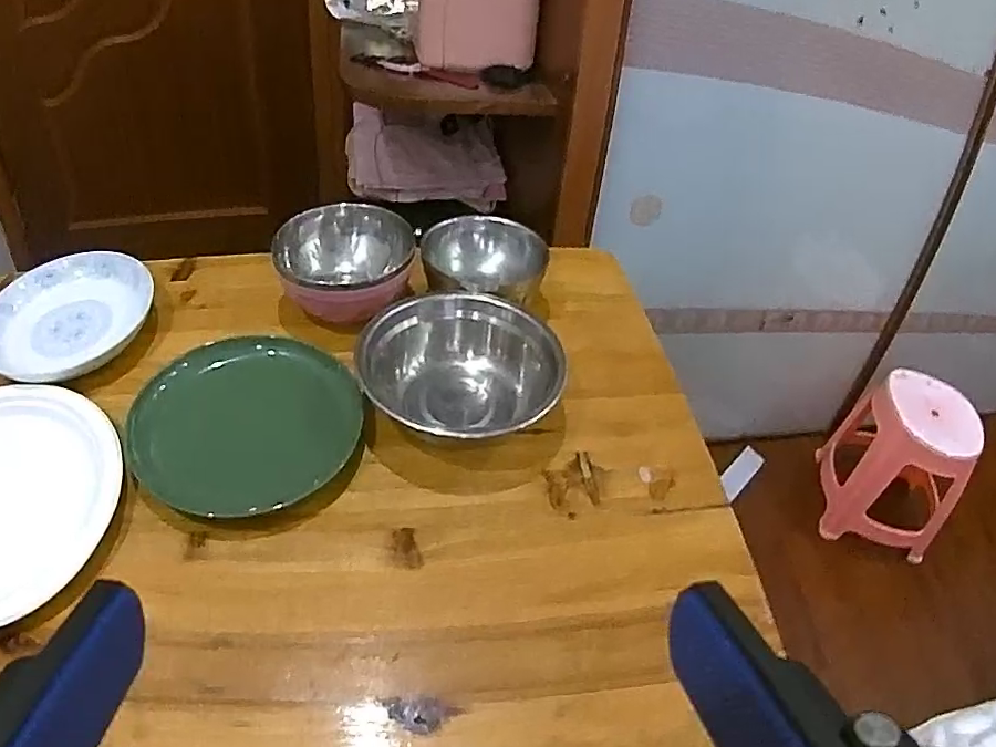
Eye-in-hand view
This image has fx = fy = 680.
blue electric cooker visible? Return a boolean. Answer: false
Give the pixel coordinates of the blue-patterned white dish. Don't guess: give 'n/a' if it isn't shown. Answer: (64, 314)
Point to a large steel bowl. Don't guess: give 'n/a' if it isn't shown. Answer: (463, 364)
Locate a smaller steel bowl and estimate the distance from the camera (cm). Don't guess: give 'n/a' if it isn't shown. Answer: (485, 256), 58cm
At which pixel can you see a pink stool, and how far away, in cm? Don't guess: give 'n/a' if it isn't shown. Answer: (903, 464), 99cm
